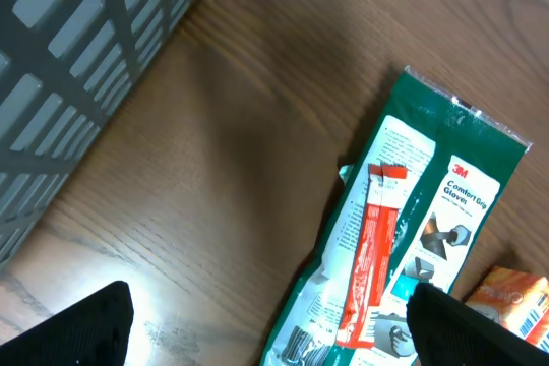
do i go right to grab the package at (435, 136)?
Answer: Yes
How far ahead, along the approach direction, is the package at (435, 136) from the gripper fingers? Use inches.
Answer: 7.6 in from the fingertips.
